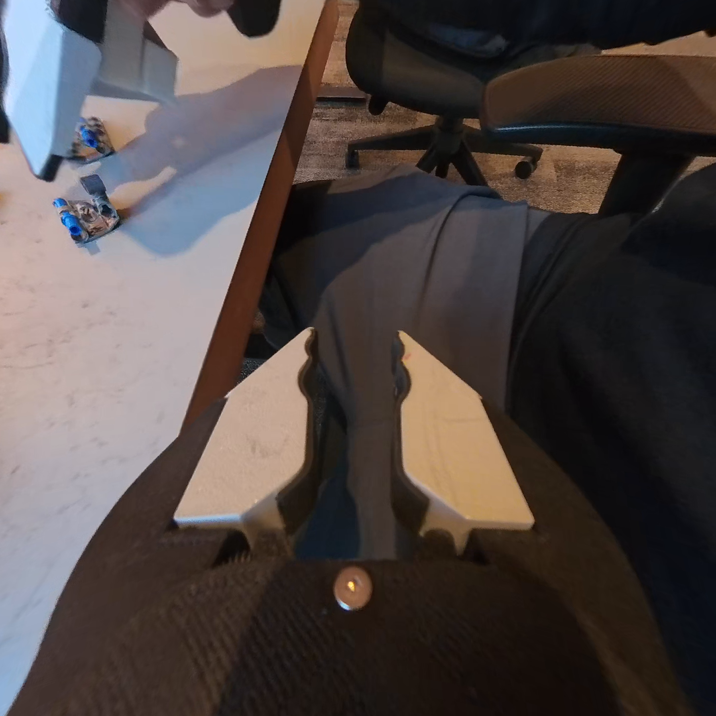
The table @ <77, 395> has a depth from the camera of 12.8cm.
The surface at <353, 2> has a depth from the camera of 167.5cm.
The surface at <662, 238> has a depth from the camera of 15.2cm.
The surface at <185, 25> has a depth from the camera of 26.5cm.
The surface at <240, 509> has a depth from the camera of 6.4cm.
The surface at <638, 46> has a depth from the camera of 142.1cm.
